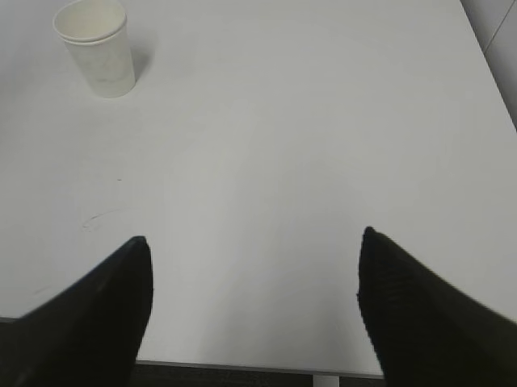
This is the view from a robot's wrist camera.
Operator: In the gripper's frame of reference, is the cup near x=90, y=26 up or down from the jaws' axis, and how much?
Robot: Up: 2 in.
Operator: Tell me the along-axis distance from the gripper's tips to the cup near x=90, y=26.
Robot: 15 in.
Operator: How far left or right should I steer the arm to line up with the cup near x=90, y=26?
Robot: Left: 7 in.
